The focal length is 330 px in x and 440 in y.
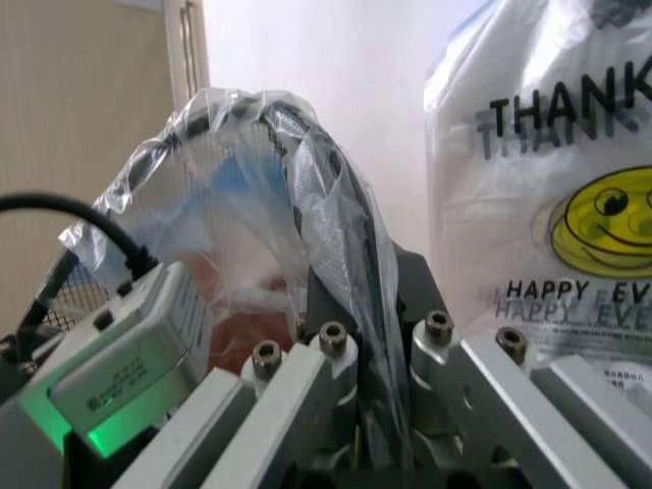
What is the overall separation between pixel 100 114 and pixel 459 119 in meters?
1.974

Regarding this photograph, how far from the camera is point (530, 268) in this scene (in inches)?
13.49

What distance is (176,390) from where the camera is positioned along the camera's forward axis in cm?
10.5

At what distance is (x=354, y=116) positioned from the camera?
0.535 m

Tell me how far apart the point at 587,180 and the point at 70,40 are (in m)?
2.158

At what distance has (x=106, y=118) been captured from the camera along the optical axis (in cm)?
177.1

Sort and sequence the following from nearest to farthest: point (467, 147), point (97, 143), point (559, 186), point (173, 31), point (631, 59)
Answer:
point (631, 59) → point (559, 186) → point (467, 147) → point (97, 143) → point (173, 31)

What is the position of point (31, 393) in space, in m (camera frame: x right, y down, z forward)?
(-0.086, 0.032, 0.097)

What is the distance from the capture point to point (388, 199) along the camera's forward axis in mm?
506

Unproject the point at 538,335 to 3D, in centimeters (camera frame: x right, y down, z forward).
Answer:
(22.1, 6.8, 33.7)

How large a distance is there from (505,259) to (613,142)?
120mm

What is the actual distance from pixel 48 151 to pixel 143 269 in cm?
195.8

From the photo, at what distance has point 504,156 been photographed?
350 mm

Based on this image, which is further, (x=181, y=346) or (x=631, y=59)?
(x=631, y=59)

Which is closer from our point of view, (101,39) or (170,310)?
(170,310)

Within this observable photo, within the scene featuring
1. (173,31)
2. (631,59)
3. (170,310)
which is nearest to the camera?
(170,310)

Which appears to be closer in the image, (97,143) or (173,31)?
(97,143)

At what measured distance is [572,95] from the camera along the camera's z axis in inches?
12.13

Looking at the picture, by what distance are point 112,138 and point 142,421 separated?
6.794ft

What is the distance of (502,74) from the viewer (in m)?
0.344

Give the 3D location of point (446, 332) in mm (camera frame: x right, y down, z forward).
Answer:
(35, 18, 94)

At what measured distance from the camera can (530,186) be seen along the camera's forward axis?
1.111ft

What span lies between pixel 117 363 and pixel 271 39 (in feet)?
2.134
